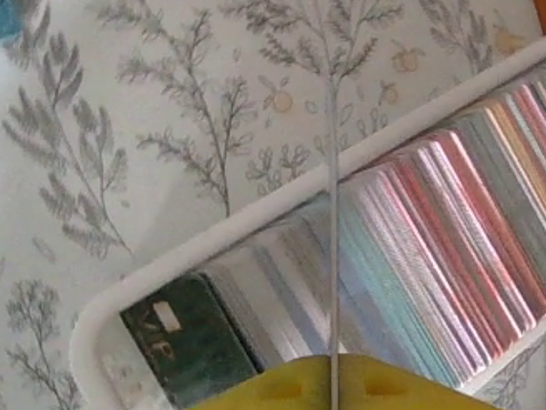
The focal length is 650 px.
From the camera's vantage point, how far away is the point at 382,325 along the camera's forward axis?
22.8cm

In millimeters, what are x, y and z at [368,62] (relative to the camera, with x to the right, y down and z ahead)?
(45, -66, 296)

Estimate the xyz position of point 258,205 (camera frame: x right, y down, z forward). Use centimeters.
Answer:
(-0.5, 0.0, 23.1)

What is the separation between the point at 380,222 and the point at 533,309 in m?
0.075

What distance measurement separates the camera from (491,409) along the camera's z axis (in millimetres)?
74

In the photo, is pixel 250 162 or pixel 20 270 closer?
pixel 20 270

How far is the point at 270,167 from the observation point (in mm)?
278

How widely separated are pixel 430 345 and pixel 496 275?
0.127 feet

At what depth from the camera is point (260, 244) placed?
0.216 m

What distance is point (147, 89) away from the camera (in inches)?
10.32

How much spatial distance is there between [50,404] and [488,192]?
179 millimetres

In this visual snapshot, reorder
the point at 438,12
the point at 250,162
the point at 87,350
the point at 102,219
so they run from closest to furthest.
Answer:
the point at 87,350
the point at 102,219
the point at 250,162
the point at 438,12

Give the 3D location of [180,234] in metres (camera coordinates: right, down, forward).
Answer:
(-0.036, 0.011, 0.264)

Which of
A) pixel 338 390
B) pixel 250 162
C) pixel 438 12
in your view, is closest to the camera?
pixel 338 390

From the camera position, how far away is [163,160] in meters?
0.263

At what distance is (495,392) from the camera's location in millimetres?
308

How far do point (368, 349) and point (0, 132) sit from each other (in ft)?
0.504

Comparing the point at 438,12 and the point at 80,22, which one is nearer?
the point at 80,22

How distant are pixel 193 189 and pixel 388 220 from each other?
0.269 ft

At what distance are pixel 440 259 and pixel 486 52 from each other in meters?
0.135

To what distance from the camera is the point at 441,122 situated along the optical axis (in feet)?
0.834

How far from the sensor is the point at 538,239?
0.253m

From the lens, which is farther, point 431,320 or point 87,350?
point 431,320
